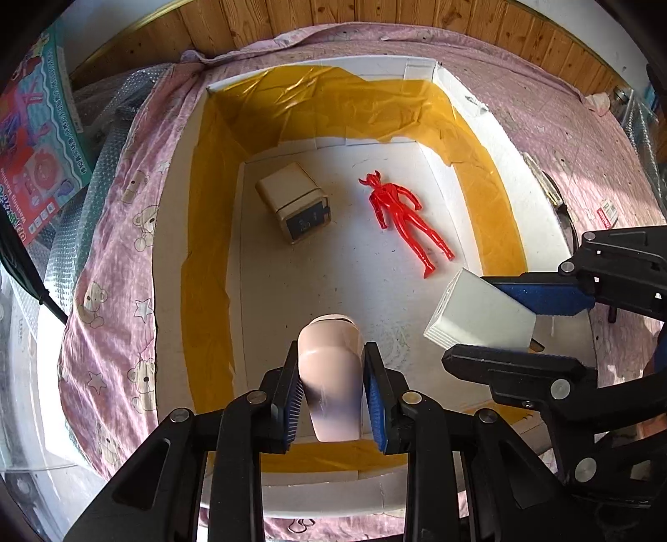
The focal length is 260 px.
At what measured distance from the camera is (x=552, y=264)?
0.339 ft

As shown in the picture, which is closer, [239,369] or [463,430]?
[463,430]

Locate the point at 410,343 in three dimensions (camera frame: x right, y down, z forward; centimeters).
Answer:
(6.4, 5.0, 20.0)

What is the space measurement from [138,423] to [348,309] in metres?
0.256

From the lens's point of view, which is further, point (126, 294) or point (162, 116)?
point (162, 116)

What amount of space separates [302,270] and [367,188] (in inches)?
4.15

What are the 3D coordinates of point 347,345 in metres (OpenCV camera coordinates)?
(0.005, 0.024, 0.094)

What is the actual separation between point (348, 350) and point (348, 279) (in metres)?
0.129

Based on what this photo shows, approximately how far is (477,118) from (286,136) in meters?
0.190

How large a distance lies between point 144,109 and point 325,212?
41.2 cm

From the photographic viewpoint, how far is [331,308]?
0.213 metres

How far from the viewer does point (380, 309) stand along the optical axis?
8.25 inches

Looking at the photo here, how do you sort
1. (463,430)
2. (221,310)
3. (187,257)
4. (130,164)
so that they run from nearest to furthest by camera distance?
1. (463,430)
2. (187,257)
3. (221,310)
4. (130,164)

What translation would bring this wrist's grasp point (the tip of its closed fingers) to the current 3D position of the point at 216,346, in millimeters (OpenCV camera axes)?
(-83, 12, 36)

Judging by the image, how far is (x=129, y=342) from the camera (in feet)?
0.673

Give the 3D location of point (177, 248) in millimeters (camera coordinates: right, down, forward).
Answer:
(-96, -21, 137)

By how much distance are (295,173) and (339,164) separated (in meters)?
0.075

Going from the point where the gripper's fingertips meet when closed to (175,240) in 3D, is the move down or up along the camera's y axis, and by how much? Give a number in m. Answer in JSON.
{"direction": "up", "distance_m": 0.061}

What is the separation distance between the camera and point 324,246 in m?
0.229

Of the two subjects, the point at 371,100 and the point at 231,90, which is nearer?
the point at 231,90

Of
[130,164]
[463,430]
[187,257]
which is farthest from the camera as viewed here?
[130,164]

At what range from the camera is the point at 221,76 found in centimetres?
33.8

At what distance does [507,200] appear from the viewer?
13.5 centimetres

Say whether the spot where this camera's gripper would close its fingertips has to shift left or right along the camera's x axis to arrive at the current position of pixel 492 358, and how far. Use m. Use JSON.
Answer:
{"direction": "right", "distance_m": 0.077}

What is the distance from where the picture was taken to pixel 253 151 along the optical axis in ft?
0.818

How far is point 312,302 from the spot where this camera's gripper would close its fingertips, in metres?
0.088

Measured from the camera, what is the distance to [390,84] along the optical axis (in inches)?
7.29
